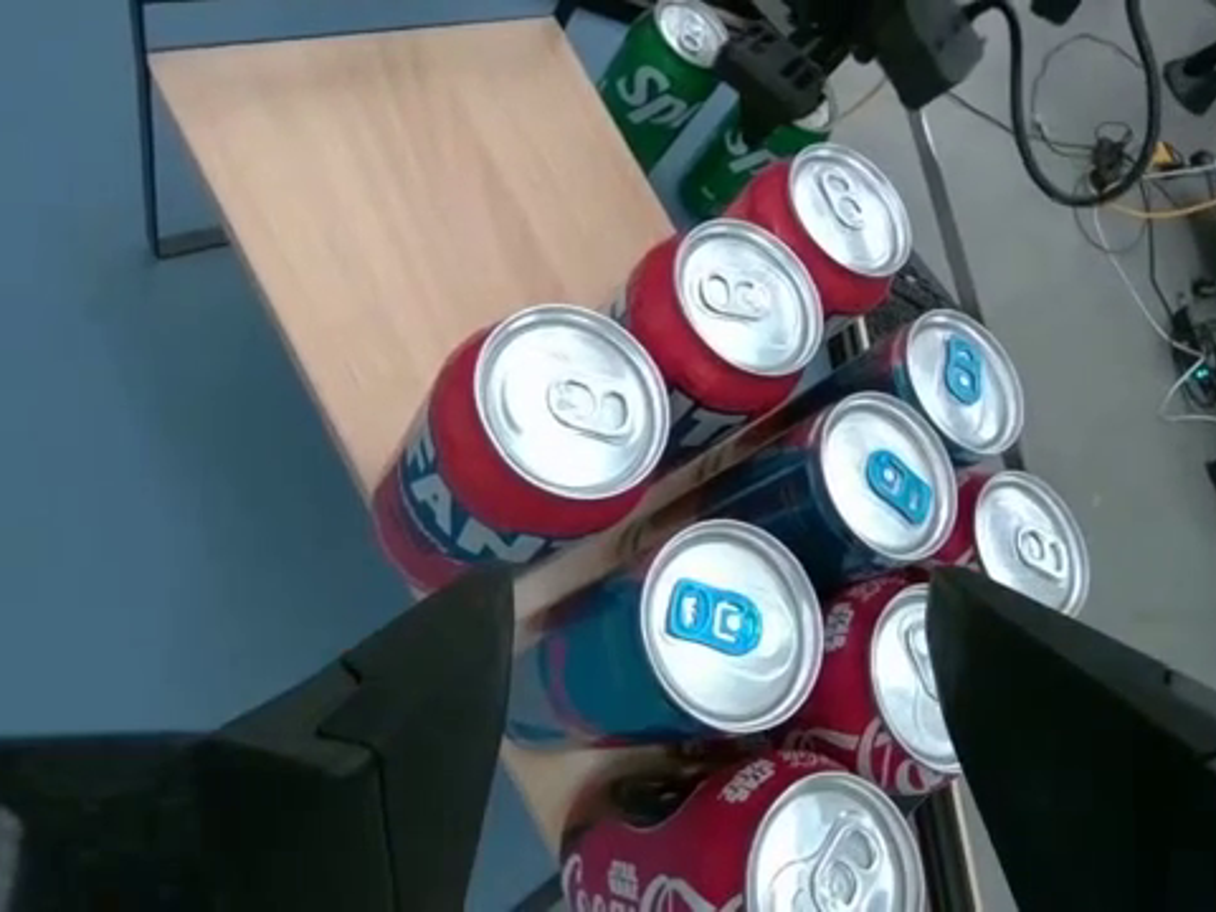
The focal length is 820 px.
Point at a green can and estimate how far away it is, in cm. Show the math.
Position in the image: (659, 79)
Edge pixels: (623, 45), (700, 106)
Apparent size = sqrt((700 - 623)^2 + (106 - 45)^2) = 98 px
True size: about 6.2 cm
Distance = focal length * true size / apparent size = 820 * 6.2 / 98 = 51.9 cm
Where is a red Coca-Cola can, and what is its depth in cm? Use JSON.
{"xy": [784, 837], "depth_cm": 18.9}
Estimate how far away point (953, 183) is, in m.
2.347
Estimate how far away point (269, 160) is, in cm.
31.8
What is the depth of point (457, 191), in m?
0.358
